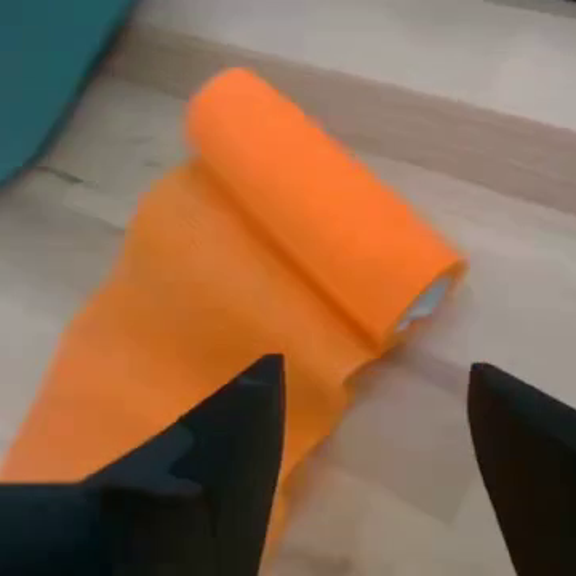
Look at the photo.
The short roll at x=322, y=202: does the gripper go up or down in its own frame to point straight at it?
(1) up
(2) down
1
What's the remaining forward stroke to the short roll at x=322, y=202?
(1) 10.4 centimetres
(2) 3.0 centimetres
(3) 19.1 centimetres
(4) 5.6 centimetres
4
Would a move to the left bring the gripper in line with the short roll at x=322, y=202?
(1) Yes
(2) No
1
